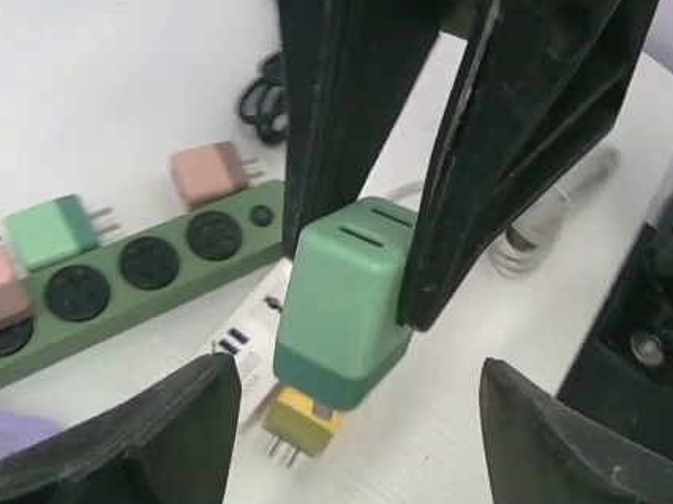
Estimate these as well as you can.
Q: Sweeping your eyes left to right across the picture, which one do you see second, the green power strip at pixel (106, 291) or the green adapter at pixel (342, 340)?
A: the green adapter
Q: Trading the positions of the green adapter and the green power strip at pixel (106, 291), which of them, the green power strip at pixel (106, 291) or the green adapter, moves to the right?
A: the green power strip
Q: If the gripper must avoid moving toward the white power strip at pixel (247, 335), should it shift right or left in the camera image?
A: right
